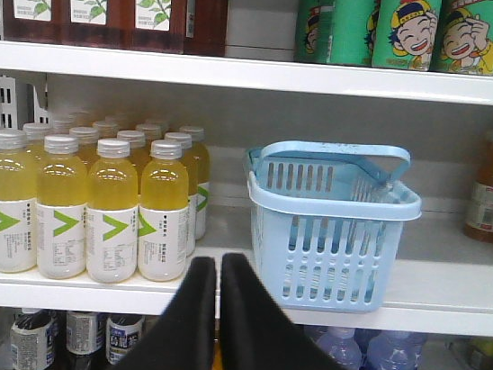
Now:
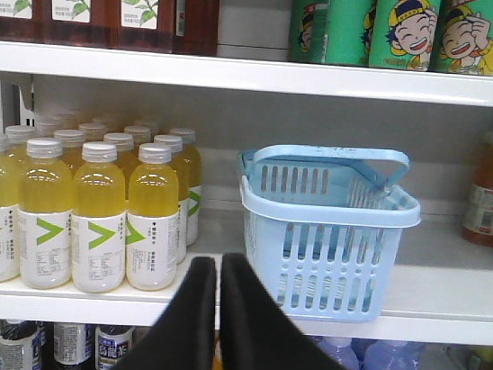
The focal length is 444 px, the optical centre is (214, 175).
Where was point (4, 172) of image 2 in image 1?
[22, 167]
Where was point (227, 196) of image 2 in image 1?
[234, 193]
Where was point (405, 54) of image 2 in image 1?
[406, 54]
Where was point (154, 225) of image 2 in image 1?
[165, 218]
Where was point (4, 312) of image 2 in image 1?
[21, 301]
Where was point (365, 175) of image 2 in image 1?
[369, 171]
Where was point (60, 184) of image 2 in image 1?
[76, 178]
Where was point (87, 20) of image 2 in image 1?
[103, 22]
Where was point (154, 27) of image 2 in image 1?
[166, 29]
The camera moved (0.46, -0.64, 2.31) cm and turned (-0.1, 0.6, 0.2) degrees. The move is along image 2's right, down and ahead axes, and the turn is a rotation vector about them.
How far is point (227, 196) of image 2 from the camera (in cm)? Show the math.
Match in image 1: (234, 193)
Lens distortion: small
Without the rotation = (234, 193) rotated by (0.1, -0.6, -0.2) degrees = (229, 192)
Disparity in y = 192 − 196 = -4 px, too small to triangulate
Estimated depth ≈ 87.6 cm
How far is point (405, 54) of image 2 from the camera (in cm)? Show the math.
Match in image 1: (406, 54)
Lens distortion: small
Without the rotation = (406, 54) rotated by (0.1, -0.6, -0.2) degrees = (400, 53)
Disparity in x = 400 − 405 = -5 px, too small to triangulate
Estimated depth ≈ 48.9 cm
